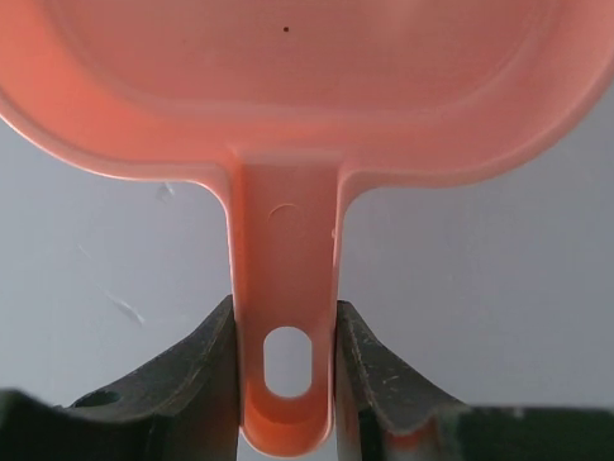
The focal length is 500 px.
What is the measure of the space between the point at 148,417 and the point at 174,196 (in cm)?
15.2

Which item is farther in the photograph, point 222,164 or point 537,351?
point 537,351

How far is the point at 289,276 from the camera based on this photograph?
0.112 m

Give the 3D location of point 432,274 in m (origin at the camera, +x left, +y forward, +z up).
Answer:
(-0.051, 0.201, -0.018)

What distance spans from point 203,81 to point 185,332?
0.119m

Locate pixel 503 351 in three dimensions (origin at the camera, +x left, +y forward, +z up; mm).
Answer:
(-80, 199, -49)

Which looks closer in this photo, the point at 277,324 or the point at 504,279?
the point at 277,324

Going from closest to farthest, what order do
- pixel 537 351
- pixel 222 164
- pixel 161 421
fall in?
pixel 161 421
pixel 222 164
pixel 537 351

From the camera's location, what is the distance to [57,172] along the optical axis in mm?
204

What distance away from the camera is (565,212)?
0.660ft

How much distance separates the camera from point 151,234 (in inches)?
7.98

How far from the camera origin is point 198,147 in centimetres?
10.7

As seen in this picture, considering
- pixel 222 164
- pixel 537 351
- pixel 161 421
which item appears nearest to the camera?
pixel 161 421

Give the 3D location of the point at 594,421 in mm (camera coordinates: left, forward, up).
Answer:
(-20, 33, -13)

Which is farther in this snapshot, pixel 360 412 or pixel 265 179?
pixel 265 179

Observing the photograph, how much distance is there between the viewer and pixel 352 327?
11.5 cm

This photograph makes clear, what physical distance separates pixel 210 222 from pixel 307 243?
4.00 inches

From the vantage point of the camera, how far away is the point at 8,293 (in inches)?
8.12

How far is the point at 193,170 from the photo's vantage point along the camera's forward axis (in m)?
0.100

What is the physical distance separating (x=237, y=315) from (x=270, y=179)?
3.8 centimetres

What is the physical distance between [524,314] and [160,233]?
15.2cm

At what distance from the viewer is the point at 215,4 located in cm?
11.2
